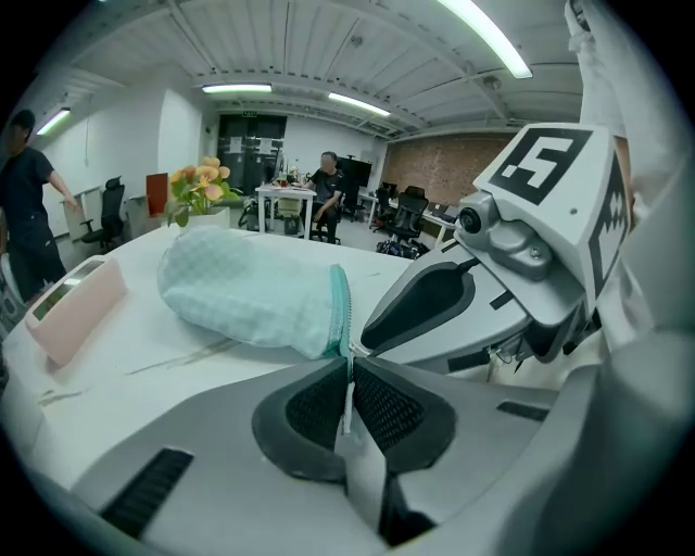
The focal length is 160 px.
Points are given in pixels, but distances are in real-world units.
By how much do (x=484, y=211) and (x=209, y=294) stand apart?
0.196 m

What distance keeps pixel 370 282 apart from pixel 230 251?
18.1 centimetres

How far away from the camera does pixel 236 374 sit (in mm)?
97

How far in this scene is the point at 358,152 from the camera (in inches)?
155.94

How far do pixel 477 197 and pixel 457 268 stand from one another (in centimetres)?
5.0

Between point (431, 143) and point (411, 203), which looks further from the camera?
point (431, 143)

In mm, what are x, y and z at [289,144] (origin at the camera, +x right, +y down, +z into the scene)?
(-1522, -3421, 3411)

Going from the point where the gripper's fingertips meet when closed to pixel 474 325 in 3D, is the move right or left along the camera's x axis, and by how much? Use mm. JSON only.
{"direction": "right", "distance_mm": 57}

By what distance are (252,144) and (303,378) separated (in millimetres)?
5174

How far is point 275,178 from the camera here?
72.76 inches

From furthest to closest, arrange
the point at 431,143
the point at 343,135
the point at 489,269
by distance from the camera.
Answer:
the point at 343,135 > the point at 431,143 > the point at 489,269

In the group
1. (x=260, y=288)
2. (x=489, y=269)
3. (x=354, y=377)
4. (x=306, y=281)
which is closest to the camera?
(x=489, y=269)

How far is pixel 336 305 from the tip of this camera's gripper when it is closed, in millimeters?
49

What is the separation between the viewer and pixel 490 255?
0.083 meters

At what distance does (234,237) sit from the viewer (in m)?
0.144

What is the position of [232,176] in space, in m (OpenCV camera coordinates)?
(-2.952, -2.587, 3.285)

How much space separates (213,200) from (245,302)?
0.172 meters

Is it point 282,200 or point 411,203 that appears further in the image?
point 282,200

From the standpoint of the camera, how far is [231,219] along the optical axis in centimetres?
269.4

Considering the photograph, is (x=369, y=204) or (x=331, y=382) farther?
(x=369, y=204)

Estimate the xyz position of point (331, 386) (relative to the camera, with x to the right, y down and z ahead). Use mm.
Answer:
(-10, 63, 85)

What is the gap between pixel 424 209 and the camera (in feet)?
7.212

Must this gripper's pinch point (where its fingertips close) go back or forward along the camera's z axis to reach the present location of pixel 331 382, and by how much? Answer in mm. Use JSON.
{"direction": "back", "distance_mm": 25}

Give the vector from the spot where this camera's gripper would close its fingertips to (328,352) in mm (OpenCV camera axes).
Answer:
(-24, 8, 16)

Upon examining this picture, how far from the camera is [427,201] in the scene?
215.4 centimetres

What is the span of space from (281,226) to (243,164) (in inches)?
98.54

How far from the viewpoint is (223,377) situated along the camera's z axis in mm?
92
